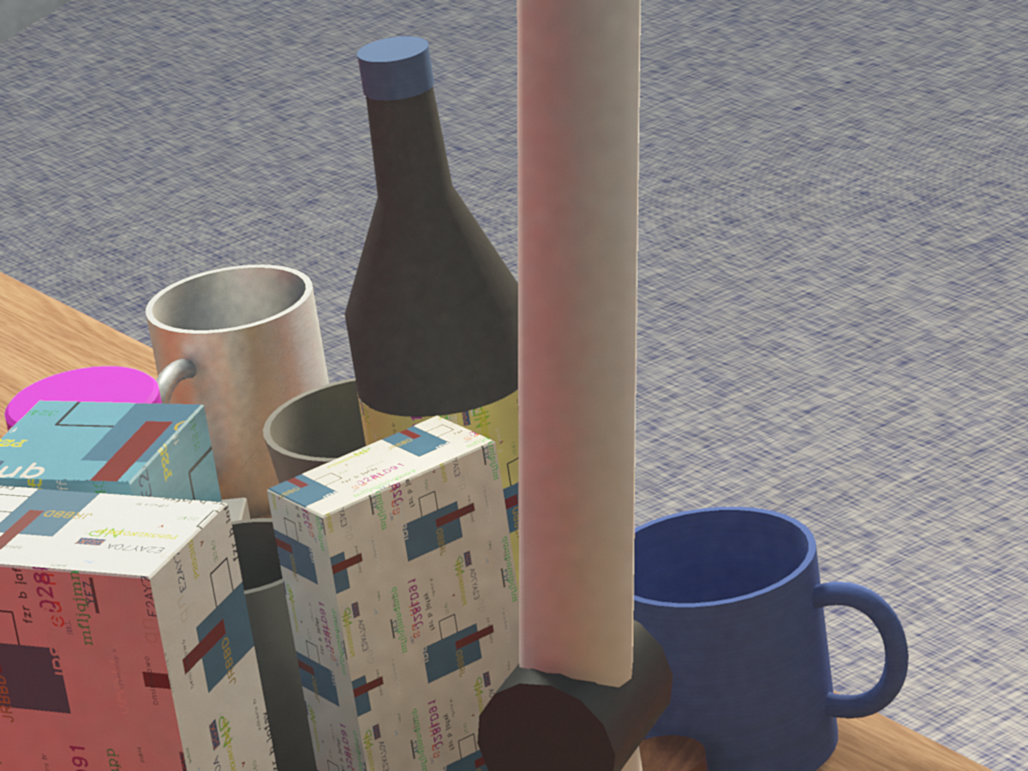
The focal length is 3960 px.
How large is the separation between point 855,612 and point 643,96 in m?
1.447

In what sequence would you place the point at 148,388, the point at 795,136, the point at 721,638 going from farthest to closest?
the point at 795,136 > the point at 148,388 > the point at 721,638

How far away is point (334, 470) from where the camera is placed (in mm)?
1607

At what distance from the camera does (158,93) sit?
5192mm

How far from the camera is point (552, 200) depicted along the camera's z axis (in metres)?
1.363

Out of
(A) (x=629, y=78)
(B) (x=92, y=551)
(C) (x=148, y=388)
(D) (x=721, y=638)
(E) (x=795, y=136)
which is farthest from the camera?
(E) (x=795, y=136)

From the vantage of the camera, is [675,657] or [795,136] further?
[795,136]

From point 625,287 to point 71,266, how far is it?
333.1 cm

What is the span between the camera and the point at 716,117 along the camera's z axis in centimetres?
482.6

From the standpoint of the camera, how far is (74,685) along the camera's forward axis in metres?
1.451

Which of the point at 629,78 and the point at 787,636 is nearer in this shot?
the point at 629,78

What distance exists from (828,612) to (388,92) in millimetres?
2034

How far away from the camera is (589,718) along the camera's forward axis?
1.440 metres

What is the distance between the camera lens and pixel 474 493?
1.613 m

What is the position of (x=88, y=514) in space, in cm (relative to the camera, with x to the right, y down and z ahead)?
(-15.8, 4.8, 146.9)

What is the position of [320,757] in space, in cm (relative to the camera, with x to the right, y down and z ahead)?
(-8.0, 15.5, 164.6)

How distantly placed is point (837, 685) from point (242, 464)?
1.613 m

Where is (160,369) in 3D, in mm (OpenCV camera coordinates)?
(-174, -8, 1951)

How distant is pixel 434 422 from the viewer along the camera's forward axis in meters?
1.637

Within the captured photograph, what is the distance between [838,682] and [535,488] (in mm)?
2104

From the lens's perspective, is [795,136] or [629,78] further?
[795,136]

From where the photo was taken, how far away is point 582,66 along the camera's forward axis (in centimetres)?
133.8

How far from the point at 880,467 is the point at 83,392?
2.172m
